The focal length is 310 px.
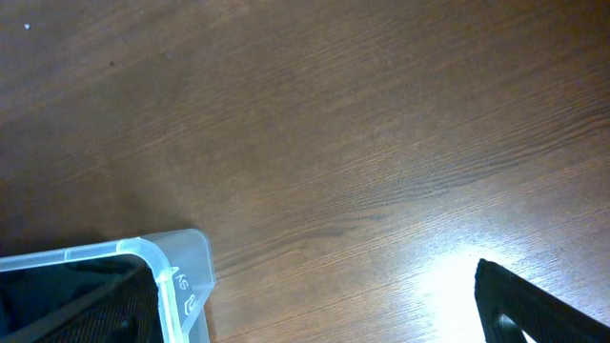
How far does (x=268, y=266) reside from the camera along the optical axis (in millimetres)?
360

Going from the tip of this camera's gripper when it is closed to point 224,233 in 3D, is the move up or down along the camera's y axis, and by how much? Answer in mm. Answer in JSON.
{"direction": "down", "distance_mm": 39}

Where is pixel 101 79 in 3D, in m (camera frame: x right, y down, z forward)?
(-0.241, -0.109, 0.367)

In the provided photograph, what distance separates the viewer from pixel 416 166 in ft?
1.141

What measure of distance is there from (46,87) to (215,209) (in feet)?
0.839

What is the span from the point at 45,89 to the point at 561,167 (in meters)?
0.607

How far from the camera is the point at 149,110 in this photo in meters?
0.364

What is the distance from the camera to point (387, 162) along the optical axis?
0.349 metres

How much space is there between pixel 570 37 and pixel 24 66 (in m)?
0.632

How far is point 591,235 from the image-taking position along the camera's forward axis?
13.35 inches

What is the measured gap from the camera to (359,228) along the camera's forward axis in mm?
353

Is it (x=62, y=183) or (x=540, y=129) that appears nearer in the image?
(x=540, y=129)

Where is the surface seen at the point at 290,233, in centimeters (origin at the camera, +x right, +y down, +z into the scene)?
(-1.4, 7.3, 35.7)

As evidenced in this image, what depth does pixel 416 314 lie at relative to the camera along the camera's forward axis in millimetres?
351

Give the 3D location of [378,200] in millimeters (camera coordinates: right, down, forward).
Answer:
(87, 34, 351)

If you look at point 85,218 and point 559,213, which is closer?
point 559,213

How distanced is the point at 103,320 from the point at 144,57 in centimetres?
36.6

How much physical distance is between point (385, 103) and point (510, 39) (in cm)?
15.4

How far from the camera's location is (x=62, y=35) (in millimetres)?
369

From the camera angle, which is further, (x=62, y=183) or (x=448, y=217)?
(x=62, y=183)

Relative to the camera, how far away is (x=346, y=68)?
350 millimetres

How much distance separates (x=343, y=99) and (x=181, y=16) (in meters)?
0.213

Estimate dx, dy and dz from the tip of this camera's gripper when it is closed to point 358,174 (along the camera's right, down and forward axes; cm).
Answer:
(6.4, -3.0, 25.7)

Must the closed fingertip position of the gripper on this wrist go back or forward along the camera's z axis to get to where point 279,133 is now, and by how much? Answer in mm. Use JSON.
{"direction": "forward", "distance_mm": 261}

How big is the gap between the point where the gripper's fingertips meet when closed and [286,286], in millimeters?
283
